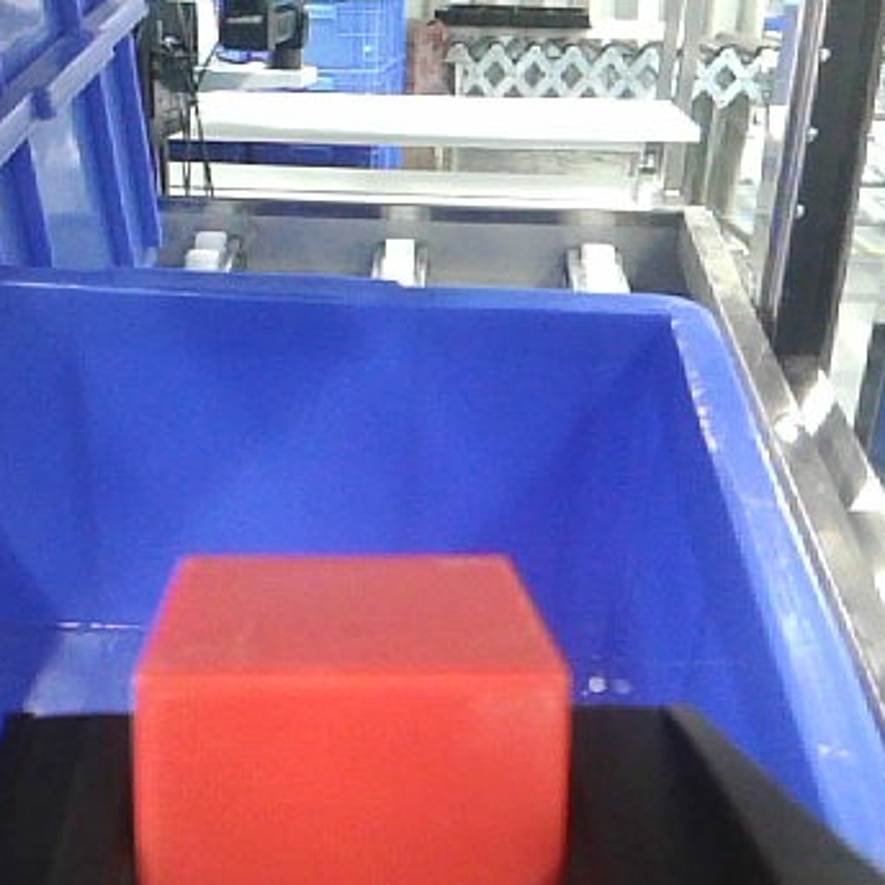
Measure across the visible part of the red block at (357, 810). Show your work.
Actual size ≈ 3.4 cm
Edges: (137, 810), (564, 810)
Size in the image = 564 - 137 = 427 px
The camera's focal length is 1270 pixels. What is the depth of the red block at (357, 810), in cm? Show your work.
Depth = focal length × actual size / size in the image = 1270 × 3.4 / 427 = 10.1 cm
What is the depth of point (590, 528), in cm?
52.2
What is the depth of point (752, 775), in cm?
9.9
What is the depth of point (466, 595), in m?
0.118
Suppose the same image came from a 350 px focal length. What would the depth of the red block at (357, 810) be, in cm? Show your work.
Depth = focal length × actual size / size in the image = 350 × 3.4 / 427 = 2.8 cm
